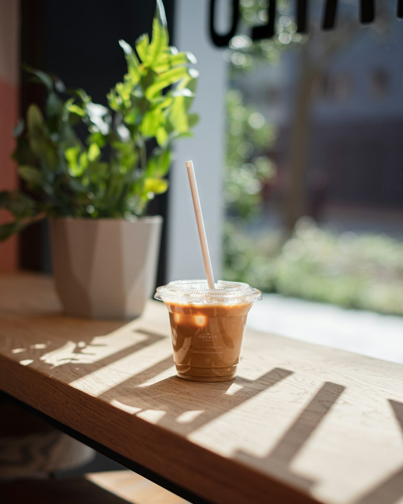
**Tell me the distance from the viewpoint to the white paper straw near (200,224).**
87.0 cm

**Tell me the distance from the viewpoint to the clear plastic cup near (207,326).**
83.2 cm

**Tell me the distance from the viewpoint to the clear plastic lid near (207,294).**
83.6 cm

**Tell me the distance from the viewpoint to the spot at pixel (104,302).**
112.4 cm

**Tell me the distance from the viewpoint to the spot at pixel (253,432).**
71.9 cm

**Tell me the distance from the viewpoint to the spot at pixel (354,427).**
73.5 cm

